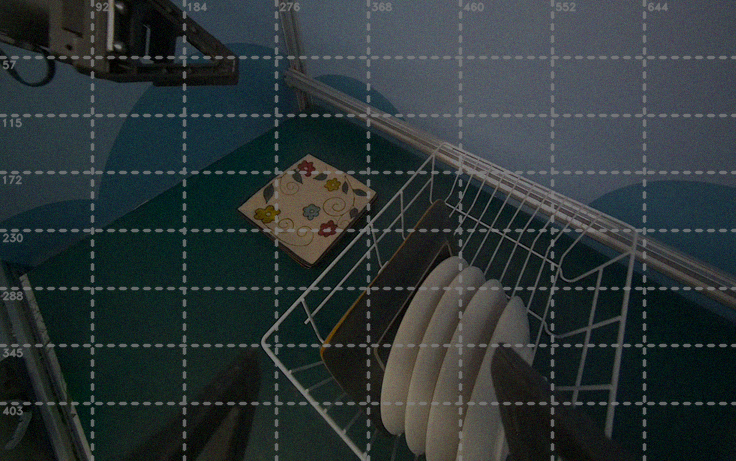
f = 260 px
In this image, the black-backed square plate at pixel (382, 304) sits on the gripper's right.
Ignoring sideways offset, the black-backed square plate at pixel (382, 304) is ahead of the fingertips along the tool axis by 112 millimetres.
